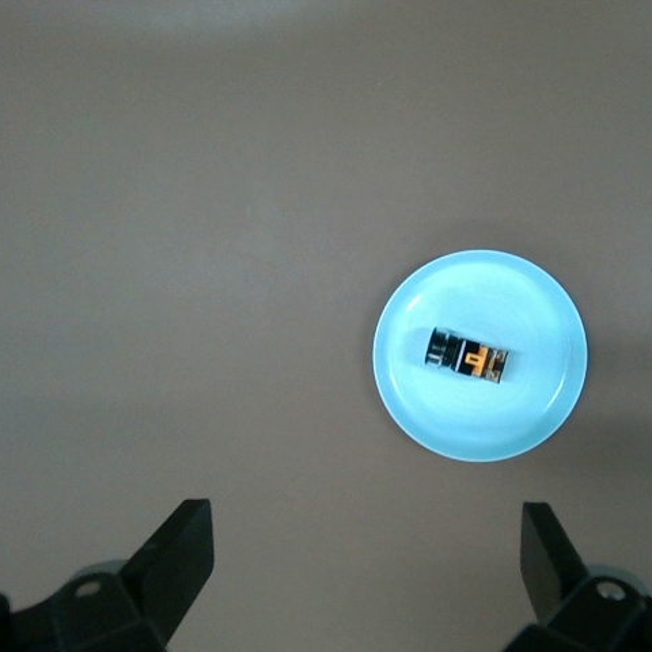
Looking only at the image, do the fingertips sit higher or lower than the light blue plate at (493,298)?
The fingertips are lower in the image.
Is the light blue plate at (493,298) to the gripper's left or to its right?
Right, that's it.
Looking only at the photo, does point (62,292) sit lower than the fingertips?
No.
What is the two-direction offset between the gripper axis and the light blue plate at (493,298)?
You'd move 94 millimeters right and 65 millimeters up.
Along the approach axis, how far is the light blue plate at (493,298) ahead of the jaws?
313 millimeters in the pointing direction.
